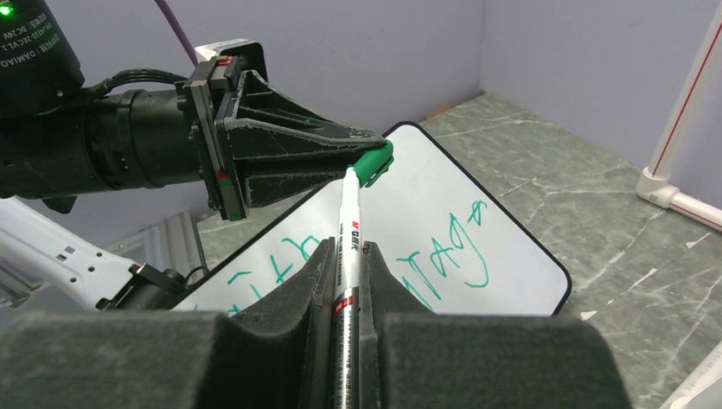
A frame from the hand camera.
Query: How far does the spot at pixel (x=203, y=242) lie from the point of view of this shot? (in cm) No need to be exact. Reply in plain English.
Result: The spot at pixel (x=203, y=242) is at a depth of 67 centimeters.
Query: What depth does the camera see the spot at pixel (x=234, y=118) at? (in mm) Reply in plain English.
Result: The range from the camera to the spot at pixel (x=234, y=118) is 189 millimeters.
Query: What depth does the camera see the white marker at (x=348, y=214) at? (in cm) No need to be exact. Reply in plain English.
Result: The distance between the lens and the white marker at (x=348, y=214) is 16 centimeters.
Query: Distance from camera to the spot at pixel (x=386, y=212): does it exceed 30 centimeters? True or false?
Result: True
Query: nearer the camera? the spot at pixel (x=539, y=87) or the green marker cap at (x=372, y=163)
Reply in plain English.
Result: Between the green marker cap at (x=372, y=163) and the spot at pixel (x=539, y=87), the nearer to the camera turns out to be the green marker cap at (x=372, y=163).
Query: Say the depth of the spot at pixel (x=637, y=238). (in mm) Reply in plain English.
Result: The estimated depth of the spot at pixel (x=637, y=238) from the camera is 523 millimeters.
